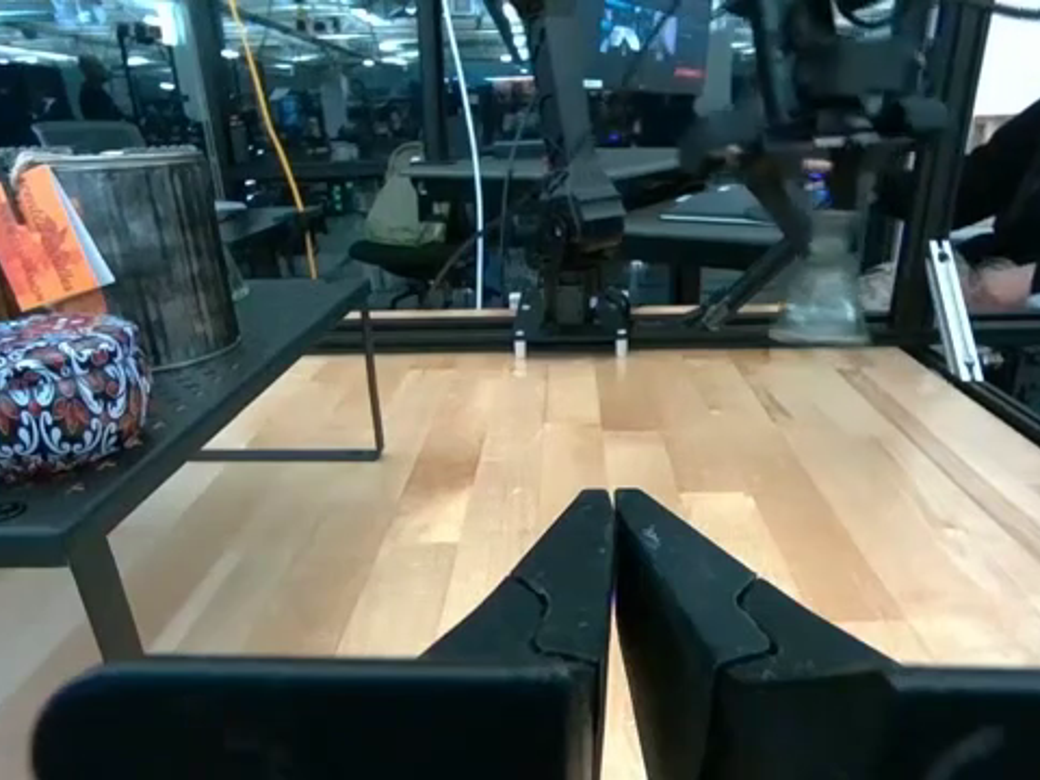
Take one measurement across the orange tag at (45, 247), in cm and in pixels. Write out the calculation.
Actual size ≈ 4.5 cm
Opposite edges: (18, 182), (67, 300)
Size in the image = sqrt((67 - 18)^2 + (300 - 182)^2) = 128 px
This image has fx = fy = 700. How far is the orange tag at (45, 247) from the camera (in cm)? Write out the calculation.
Depth = focal length * actual size / size in the image = 700 * 4.5 / 128 = 24.6 cm
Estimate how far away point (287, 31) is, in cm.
250.1
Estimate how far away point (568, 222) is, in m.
0.696
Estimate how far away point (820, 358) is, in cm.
73.5
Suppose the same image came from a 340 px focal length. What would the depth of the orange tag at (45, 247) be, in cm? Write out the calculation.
Depth = focal length * actual size / size in the image = 340 * 4.5 / 128 = 12.0 cm
